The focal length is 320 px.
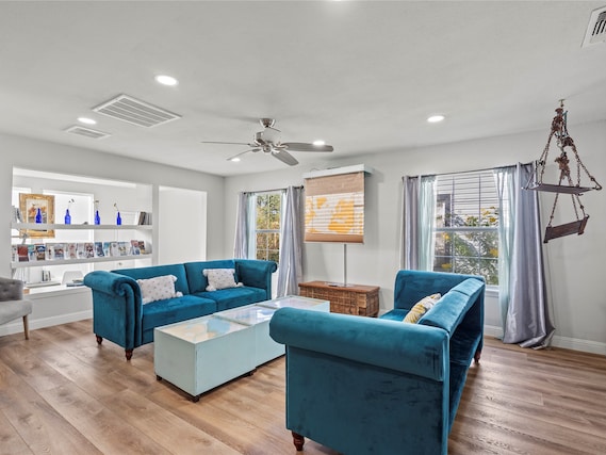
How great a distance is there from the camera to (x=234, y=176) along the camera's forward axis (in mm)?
6787

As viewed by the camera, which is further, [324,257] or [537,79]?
[324,257]

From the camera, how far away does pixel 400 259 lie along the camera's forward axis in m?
4.64

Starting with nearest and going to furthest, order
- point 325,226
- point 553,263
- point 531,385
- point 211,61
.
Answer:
point 211,61
point 531,385
point 553,263
point 325,226

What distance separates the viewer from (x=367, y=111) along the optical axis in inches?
128

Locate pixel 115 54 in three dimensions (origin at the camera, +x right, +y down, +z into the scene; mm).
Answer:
(-1269, -1168, 2156)

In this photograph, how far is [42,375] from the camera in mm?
2843

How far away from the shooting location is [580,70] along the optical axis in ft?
7.97

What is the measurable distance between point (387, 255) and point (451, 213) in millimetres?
1057

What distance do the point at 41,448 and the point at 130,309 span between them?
140 cm

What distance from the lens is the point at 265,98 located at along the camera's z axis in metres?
2.89

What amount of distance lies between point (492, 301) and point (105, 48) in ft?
15.4

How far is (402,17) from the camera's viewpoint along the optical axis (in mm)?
1808

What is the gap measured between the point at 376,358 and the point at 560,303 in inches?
134

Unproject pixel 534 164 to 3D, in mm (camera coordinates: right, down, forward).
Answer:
(2671, -727, 3763)

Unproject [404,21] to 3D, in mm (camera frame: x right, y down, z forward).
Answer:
(576, -1174, 1845)

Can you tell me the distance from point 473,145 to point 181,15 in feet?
12.4

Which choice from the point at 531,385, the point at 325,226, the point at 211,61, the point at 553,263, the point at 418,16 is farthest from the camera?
the point at 325,226

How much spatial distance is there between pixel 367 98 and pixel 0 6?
2525 millimetres

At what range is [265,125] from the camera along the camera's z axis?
11.1ft

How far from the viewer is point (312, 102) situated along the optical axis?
3009 mm

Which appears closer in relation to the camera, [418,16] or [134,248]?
[418,16]

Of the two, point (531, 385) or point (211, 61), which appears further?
point (531, 385)
